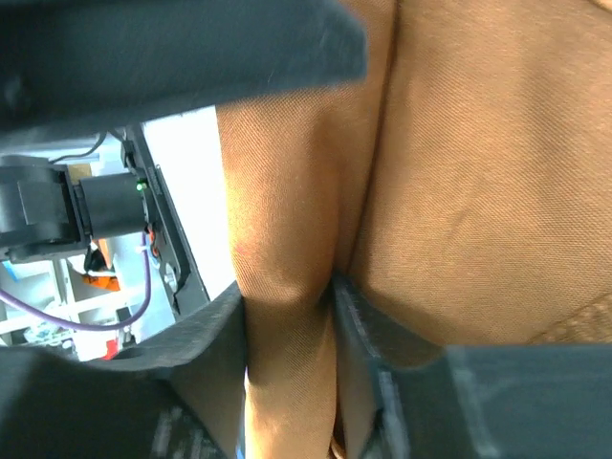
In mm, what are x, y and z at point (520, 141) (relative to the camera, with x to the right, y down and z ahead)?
(48, -21, 85)

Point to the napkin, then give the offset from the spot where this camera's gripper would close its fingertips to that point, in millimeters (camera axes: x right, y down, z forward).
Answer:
(288, 191), offset (0, -31, -39)

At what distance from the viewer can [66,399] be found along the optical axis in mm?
39

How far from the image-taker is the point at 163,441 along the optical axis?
61mm

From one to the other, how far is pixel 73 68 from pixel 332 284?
96mm

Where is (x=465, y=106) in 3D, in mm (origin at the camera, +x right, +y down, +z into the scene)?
(40, -32, 94)

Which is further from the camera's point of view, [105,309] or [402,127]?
[105,309]

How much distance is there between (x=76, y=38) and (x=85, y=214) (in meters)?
0.32

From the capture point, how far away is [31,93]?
0.225 ft

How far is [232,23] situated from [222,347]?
0.07 metres

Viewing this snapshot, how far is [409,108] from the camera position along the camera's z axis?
10.8 centimetres

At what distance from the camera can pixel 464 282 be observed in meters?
0.11

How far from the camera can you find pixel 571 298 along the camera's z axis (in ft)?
0.27

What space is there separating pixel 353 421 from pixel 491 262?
5.3 cm

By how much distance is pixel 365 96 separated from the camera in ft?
0.36

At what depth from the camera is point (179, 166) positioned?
0.988ft

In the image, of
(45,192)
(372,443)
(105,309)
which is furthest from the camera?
(105,309)

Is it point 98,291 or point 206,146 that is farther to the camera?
point 98,291
